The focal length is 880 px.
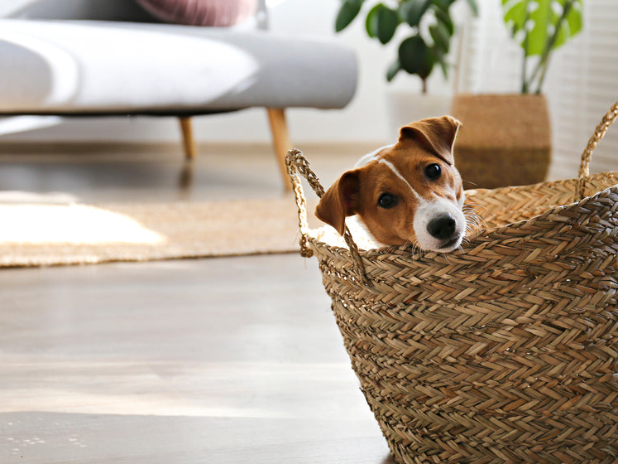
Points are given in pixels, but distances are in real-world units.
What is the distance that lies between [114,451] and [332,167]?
249 cm

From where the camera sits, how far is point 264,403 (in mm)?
1249

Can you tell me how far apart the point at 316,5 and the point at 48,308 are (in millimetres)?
2643

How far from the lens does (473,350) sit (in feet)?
2.95

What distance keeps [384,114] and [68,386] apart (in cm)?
311

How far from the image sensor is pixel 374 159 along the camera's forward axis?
1.06 metres

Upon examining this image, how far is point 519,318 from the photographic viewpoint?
2.88ft

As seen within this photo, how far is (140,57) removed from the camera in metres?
2.63

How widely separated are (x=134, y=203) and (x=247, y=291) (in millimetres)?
948

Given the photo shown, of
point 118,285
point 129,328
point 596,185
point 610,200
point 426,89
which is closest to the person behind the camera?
point 610,200

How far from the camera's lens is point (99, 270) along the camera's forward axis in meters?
1.98

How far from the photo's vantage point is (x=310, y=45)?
9.36 ft

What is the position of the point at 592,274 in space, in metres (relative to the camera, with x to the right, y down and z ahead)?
(0.29, 0.04, 0.89)

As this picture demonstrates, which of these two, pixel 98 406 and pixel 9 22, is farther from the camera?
pixel 9 22

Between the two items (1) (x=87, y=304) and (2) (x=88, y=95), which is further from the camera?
(2) (x=88, y=95)

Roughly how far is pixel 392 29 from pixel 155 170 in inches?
41.6

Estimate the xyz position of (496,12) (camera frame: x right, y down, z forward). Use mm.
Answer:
(806, -940, 3739)

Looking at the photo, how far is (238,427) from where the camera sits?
1171 mm

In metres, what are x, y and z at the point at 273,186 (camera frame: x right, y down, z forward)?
(-0.12, -0.16, 3.08)

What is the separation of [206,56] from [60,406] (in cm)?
167

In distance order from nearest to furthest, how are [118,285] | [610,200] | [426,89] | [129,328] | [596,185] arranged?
[610,200] < [596,185] < [129,328] < [118,285] < [426,89]

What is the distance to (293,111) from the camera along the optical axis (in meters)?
4.08
